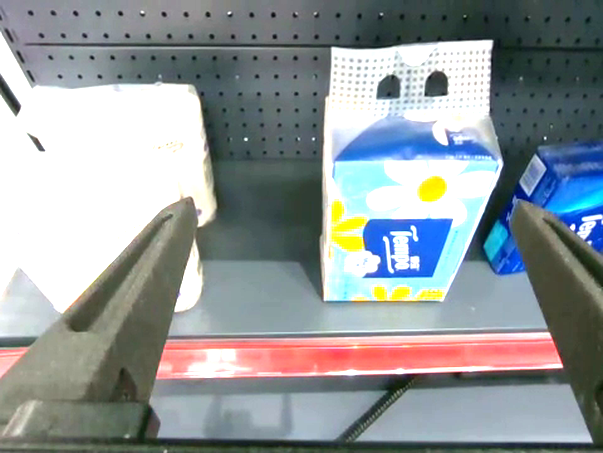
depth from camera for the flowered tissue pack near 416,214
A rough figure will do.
About 0.35 metres from the camera.
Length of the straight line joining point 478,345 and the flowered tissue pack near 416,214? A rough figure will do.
0.18 metres
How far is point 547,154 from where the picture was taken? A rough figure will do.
That's 0.39 metres.
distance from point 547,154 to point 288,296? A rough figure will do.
0.30 metres
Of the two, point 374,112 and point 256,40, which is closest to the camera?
I'd say point 374,112.
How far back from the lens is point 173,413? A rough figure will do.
0.79 metres from the camera.
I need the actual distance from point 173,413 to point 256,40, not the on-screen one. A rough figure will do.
Straight line: 0.67 metres.
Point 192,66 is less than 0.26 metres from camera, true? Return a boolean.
False
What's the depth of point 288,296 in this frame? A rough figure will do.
Close to 0.47 metres.
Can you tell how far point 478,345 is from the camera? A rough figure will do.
The depth is 0.43 metres.
